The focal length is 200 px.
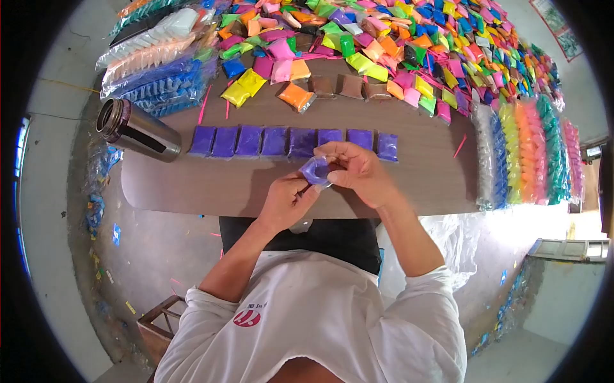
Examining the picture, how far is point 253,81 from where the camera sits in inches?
14.94

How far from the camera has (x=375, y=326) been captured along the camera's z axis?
8.43 inches

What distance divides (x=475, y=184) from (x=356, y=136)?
0.393 metres

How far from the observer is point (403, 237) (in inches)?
12.33

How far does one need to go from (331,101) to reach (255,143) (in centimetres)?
18.8

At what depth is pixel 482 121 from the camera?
37.4 centimetres

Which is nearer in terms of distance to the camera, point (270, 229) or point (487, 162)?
point (270, 229)

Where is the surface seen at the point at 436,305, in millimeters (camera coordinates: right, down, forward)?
(187, 183, 225)

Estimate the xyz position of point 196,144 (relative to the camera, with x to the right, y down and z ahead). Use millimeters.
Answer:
(-264, -97, 365)

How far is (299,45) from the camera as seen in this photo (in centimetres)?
40.6

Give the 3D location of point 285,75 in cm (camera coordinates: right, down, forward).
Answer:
(-6.9, -25.0, 38.0)

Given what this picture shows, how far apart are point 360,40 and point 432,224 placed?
581 mm

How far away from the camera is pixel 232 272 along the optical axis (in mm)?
306

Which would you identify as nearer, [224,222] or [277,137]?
[277,137]

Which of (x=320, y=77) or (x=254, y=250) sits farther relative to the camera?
(x=320, y=77)

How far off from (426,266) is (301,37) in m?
0.613

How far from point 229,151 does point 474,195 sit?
2.108ft

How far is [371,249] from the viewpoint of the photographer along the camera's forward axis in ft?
1.485

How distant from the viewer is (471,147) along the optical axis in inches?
17.59

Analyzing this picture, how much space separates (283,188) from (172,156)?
0.287m

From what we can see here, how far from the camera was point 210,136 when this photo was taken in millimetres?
368
